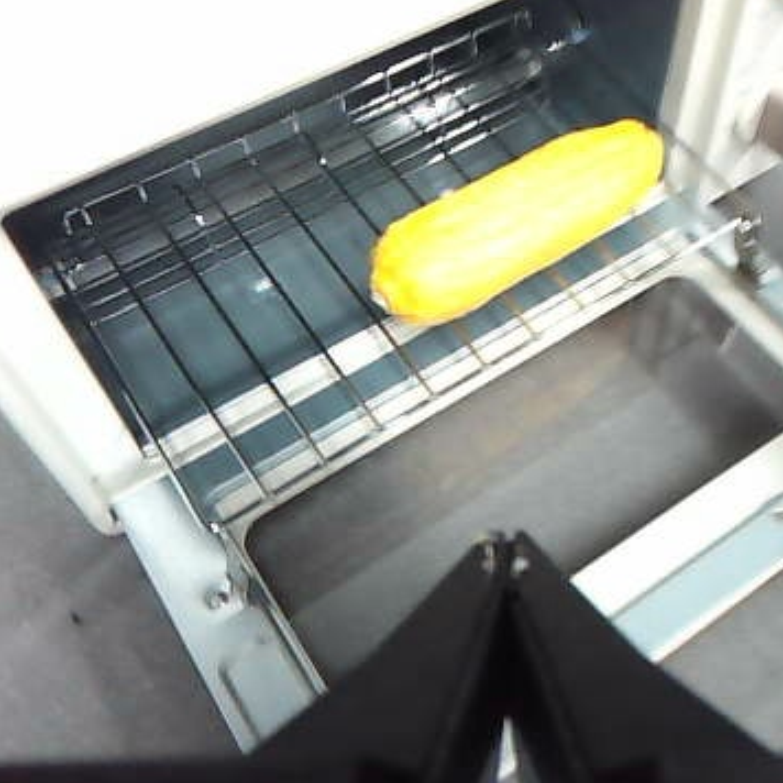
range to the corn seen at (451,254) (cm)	36.4
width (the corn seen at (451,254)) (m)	0.041
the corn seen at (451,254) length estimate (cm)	12.8
